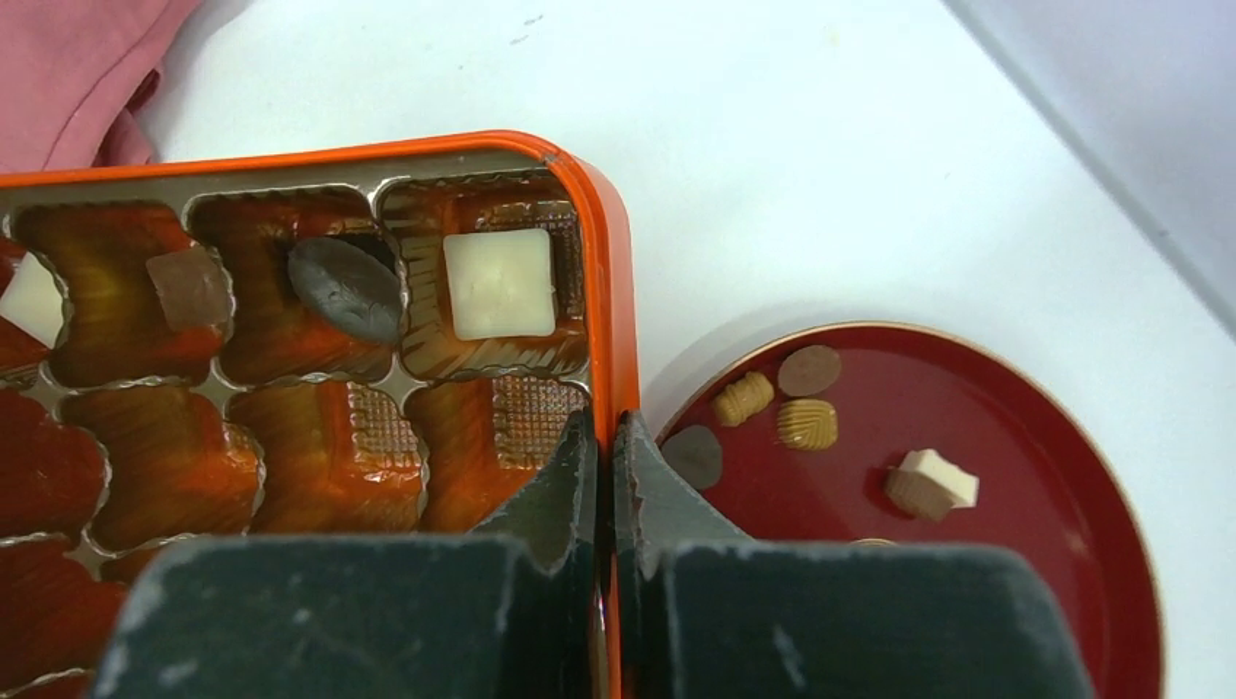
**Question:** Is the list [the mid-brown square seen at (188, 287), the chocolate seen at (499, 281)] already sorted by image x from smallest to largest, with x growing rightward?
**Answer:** Yes

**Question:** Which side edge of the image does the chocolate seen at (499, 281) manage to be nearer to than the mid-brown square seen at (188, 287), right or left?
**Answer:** Right

